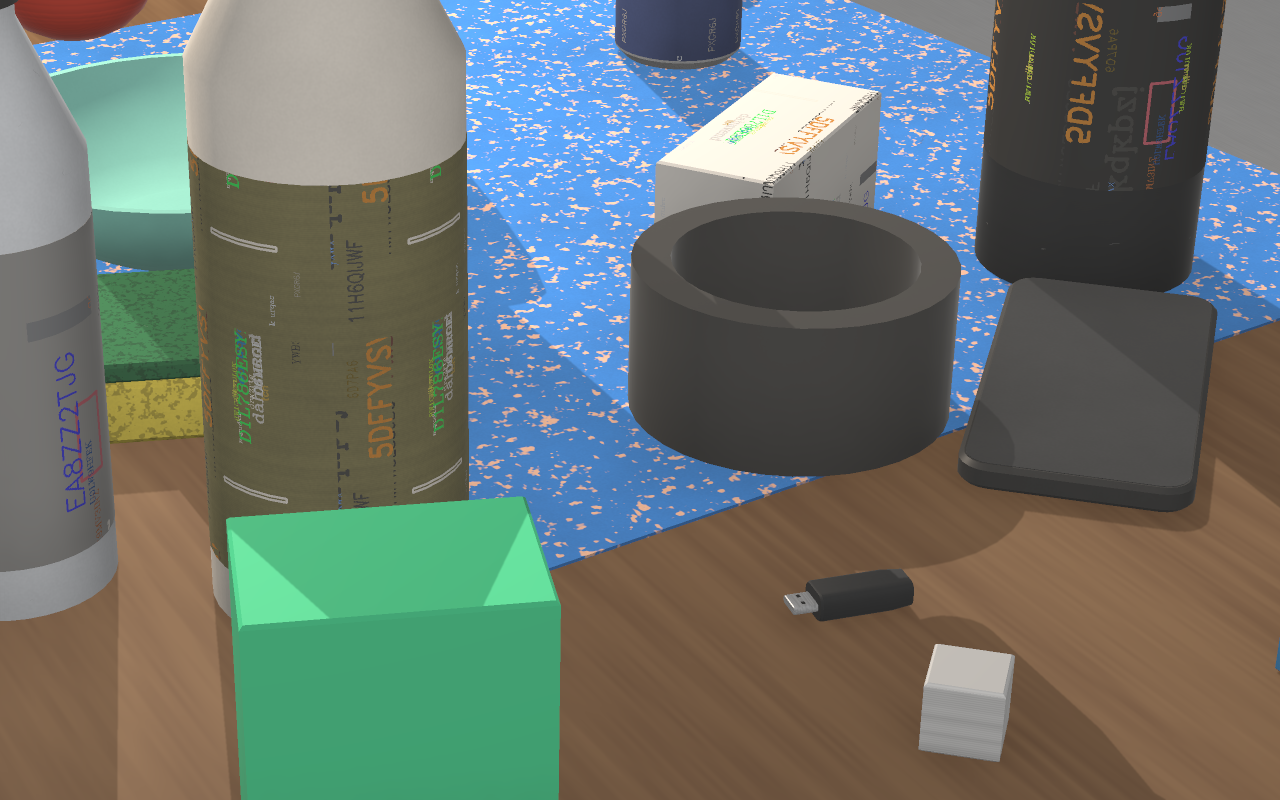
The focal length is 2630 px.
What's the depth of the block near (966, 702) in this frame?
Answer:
Around 64.0 centimeters.
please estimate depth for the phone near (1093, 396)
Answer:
Around 80.9 centimeters.
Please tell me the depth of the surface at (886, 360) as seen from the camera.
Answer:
Around 76.6 centimeters.
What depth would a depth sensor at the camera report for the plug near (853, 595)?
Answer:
Around 70.2 centimeters.
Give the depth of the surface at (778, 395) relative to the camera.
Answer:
Around 76.4 centimeters.
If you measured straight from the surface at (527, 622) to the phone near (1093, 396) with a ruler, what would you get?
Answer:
Around 30.2 centimeters.
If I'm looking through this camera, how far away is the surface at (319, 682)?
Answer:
Around 55.7 centimeters.
